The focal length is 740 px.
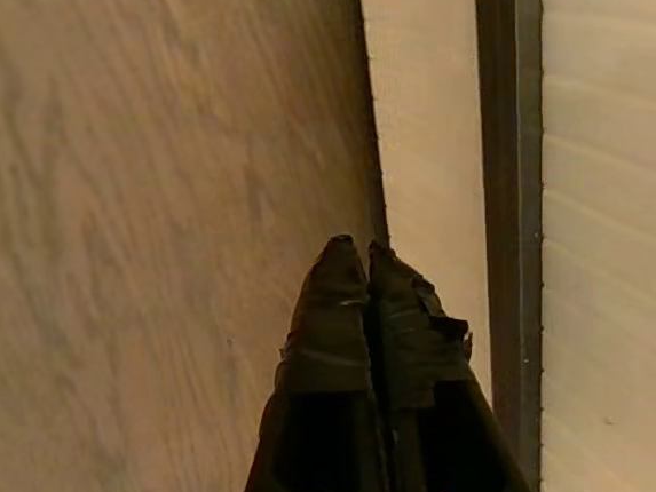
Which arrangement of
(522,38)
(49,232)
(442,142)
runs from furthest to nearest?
(49,232) → (442,142) → (522,38)

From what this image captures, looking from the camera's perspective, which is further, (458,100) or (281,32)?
(281,32)

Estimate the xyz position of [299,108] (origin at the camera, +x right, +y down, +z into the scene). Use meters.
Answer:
(-0.021, -0.095, 0.527)

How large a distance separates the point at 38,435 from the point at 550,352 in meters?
0.385

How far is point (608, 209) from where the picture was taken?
25.1cm

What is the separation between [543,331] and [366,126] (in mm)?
279

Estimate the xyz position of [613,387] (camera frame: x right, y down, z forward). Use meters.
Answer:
(0.105, 0.052, 0.274)

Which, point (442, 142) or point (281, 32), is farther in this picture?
point (281, 32)

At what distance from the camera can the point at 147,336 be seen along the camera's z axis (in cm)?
53.6

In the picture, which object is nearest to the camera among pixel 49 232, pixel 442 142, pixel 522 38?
pixel 522 38

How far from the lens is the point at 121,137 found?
48.5 centimetres

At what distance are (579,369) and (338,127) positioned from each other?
300 mm

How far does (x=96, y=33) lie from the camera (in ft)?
1.503

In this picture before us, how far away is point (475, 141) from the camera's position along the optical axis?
0.322 meters

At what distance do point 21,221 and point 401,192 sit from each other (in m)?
0.248

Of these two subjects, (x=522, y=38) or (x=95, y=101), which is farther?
(x=95, y=101)

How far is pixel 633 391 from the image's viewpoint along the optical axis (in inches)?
10.37

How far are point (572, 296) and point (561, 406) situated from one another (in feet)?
0.185

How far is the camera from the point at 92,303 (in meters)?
0.513

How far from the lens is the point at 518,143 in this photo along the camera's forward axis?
27.0 cm

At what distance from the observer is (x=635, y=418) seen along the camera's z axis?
0.873ft

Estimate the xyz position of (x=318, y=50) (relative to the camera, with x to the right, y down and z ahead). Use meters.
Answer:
(-0.007, -0.132, 0.519)

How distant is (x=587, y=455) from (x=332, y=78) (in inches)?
12.64
